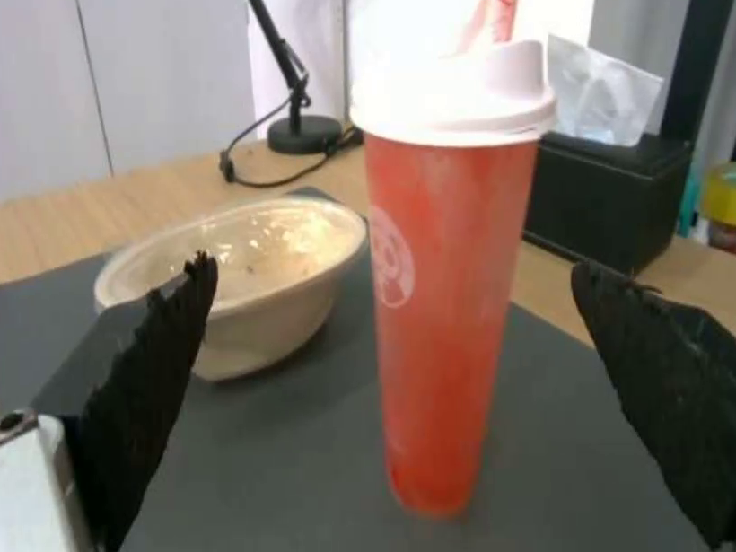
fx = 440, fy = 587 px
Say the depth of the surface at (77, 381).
3.1 inches.
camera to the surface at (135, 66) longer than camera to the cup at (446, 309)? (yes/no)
Yes.
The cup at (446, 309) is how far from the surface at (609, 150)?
13.9 inches.
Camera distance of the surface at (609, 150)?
17.7 inches.
